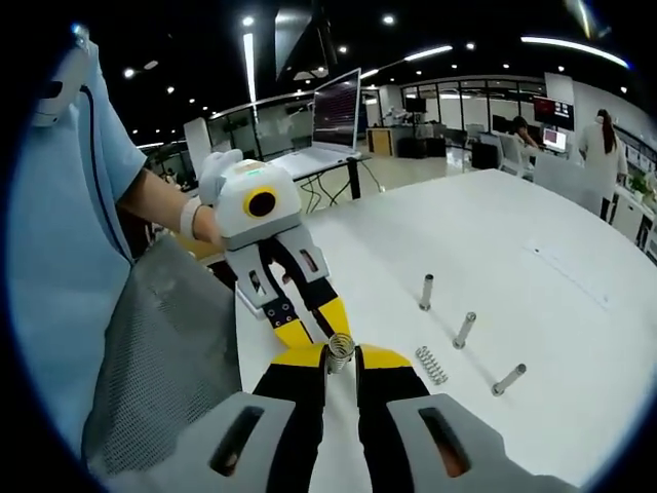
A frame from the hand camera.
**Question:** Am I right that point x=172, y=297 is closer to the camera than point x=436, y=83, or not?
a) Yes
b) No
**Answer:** a

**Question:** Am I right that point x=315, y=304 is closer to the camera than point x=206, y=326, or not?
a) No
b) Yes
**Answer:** b

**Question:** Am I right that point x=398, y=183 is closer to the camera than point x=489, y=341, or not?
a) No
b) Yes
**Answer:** a

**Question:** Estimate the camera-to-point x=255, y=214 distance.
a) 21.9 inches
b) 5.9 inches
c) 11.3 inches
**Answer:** b

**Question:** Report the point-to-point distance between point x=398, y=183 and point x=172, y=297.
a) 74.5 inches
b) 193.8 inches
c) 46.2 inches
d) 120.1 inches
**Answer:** d

